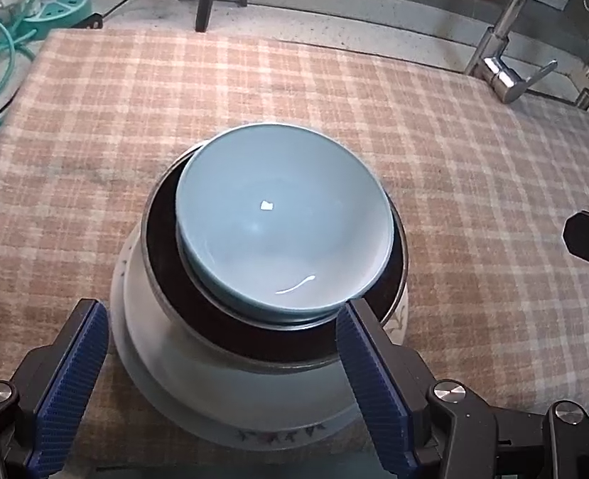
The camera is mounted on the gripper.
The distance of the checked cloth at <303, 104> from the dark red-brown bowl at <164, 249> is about 11in.
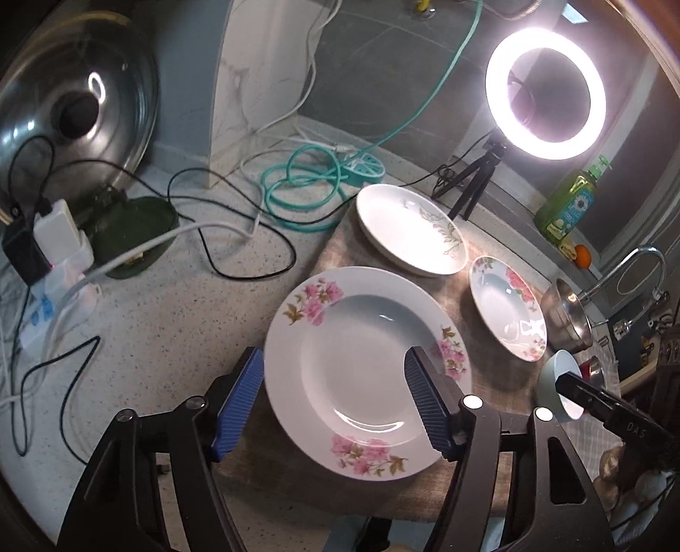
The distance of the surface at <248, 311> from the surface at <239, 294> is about 1in.
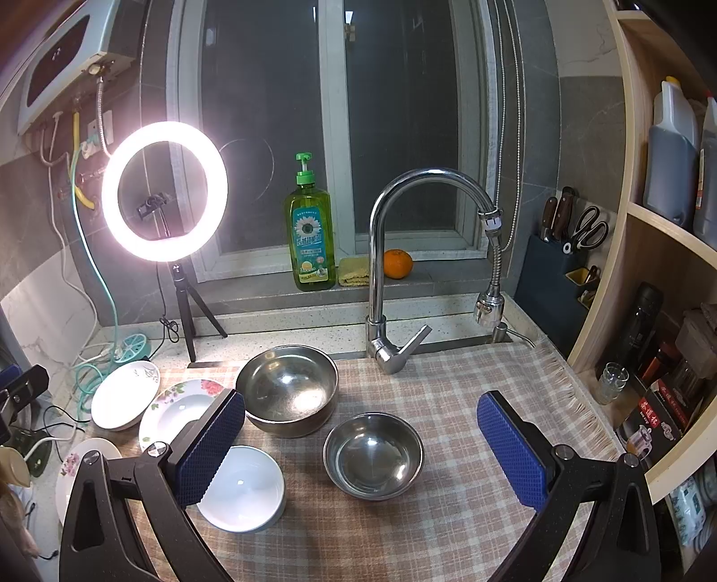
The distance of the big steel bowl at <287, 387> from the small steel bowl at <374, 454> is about 6in.
